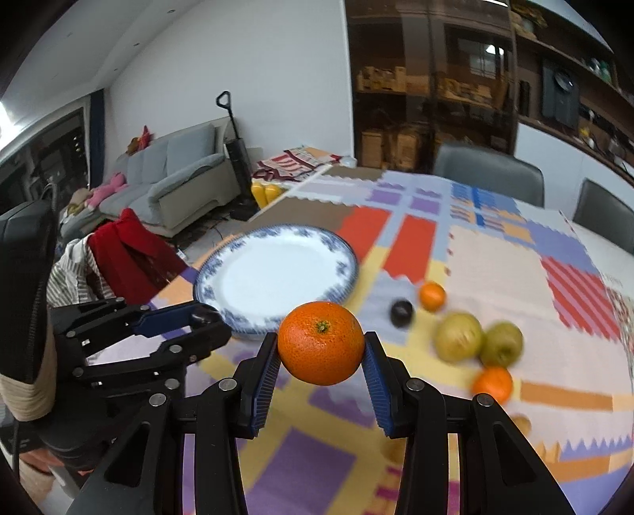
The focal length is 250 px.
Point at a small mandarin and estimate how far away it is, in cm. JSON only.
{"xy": [432, 295], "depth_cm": 24.5}
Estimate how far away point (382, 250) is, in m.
0.348
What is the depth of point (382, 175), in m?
0.601
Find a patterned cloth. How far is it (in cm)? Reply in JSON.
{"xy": [495, 258], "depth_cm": 31.8}
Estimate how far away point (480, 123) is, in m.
0.875
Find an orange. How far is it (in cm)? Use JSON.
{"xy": [321, 343], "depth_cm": 9.8}
